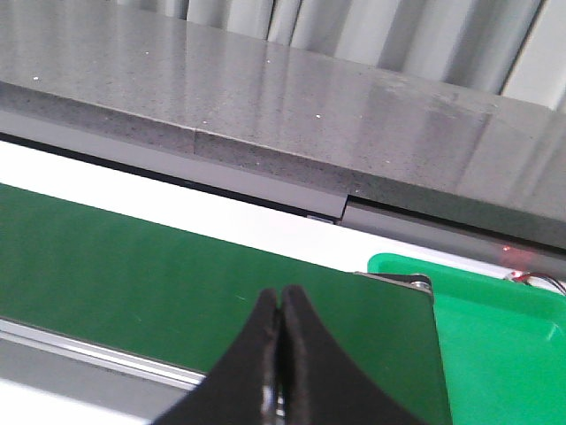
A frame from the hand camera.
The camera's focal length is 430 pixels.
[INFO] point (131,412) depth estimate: 34.2 cm
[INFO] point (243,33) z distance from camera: 109.4 cm
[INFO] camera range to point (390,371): 33.6 cm
